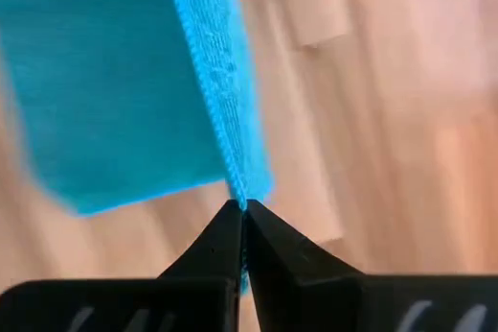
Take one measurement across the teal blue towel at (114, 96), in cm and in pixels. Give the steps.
Actual size: about 17.0 cm
Edge pixels: (15, 101), (254, 90)
Size in pixels = sqrt((254 - 15)^2 + (101 - 90)^2) = 239 px
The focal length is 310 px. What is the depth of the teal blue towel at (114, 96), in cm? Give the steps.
Distance from the camera = focal length * actual size / size in pixels = 310 * 17.0 / 239 = 22.1 cm
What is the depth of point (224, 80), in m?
0.147
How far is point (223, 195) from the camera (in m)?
0.232
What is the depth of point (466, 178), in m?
0.234
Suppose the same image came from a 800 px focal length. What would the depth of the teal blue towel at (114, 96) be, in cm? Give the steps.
Distance from the camera = focal length * actual size / size in pixels = 800 * 17.0 / 239 = 56.9 cm
